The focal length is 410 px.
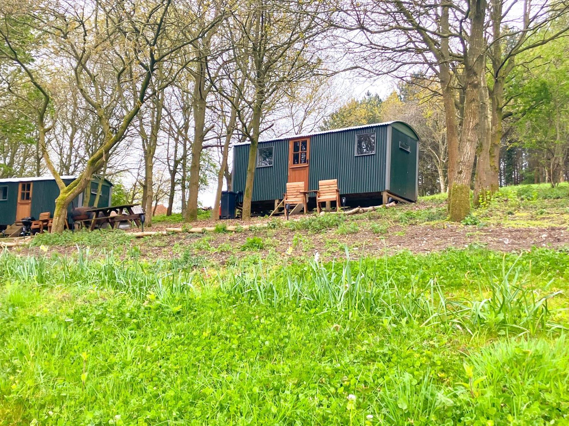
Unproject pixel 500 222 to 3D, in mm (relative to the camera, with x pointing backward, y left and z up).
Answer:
(-7305, -3859, -176)

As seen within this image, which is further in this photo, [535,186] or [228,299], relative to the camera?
[535,186]

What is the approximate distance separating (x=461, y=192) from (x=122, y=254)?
644 cm

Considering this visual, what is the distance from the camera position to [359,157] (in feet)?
49.3

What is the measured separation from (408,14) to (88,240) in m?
8.17

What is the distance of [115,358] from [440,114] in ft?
88.8

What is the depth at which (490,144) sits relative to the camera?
13.4 meters

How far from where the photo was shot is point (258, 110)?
13.5 meters

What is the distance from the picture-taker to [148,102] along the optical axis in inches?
727

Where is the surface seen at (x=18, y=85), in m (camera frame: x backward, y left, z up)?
(-14.62, 9.55, 4.57)

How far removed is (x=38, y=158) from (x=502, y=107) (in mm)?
25252

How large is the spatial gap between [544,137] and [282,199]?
45.3 ft

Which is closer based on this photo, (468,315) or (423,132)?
(468,315)

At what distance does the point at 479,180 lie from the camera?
425 inches

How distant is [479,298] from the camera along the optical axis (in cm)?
304

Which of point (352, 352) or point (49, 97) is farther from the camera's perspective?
point (49, 97)

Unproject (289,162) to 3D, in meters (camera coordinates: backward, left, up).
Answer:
(-16.34, -0.21, 2.03)

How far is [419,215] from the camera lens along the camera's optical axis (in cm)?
928

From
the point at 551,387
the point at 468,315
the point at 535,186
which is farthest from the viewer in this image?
the point at 535,186

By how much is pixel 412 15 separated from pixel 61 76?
51.5ft

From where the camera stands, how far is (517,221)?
24.0ft

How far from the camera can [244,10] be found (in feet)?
32.8

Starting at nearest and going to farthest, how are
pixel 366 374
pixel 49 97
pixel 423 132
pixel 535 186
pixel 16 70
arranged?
pixel 366 374 < pixel 49 97 < pixel 16 70 < pixel 535 186 < pixel 423 132
